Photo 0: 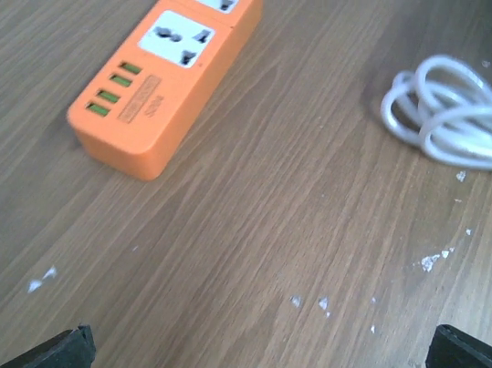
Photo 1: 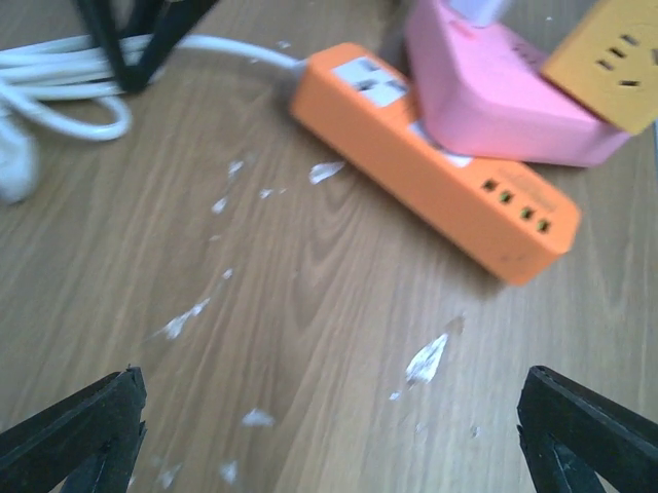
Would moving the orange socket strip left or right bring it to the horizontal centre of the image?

Left.

